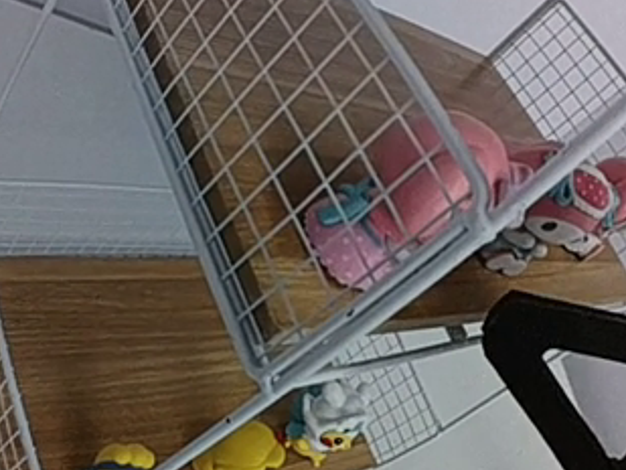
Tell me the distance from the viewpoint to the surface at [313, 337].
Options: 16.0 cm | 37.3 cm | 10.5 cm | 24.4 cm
16.0 cm
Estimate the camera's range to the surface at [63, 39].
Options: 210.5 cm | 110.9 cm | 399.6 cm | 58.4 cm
58.4 cm
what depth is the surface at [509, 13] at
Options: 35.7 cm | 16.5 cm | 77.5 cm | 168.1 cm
77.5 cm
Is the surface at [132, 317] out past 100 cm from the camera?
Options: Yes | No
No
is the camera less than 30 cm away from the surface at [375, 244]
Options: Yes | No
Yes
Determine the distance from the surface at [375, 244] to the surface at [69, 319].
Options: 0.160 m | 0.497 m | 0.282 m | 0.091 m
0.282 m
